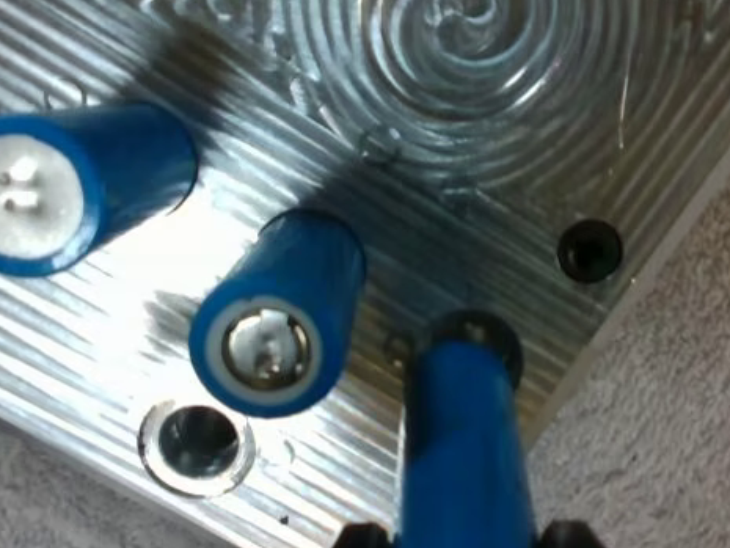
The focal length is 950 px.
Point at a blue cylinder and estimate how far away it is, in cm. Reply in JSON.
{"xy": [41, 187], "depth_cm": 10.5}
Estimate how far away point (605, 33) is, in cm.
14.3
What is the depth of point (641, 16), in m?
0.142
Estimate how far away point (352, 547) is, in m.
0.092
